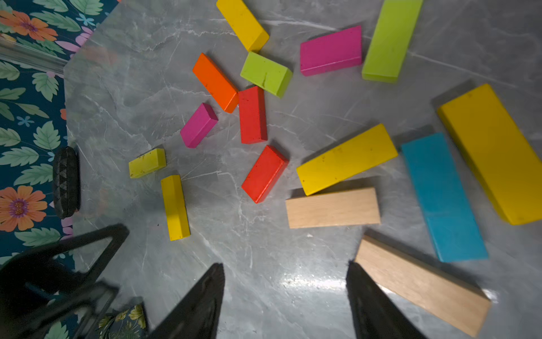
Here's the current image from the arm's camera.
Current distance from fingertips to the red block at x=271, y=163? approx. 13.2 cm
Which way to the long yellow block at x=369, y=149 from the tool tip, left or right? right
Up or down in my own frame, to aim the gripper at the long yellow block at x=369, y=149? up
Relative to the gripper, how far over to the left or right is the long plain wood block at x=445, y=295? right 12.8 cm
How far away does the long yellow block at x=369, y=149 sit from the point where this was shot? approx. 16.9 cm
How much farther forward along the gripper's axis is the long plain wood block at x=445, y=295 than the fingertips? approx. 2.7 cm
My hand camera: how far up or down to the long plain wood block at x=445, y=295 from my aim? down 6.0 cm
